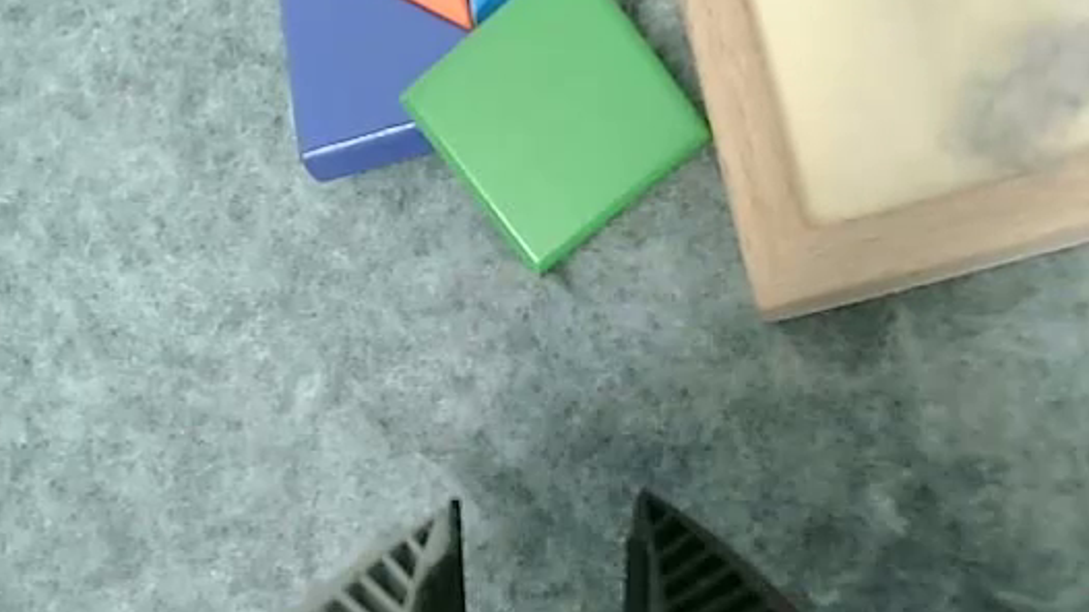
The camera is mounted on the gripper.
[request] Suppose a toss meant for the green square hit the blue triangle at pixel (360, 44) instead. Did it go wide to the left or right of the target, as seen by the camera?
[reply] Left.
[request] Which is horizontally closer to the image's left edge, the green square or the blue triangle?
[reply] The blue triangle.
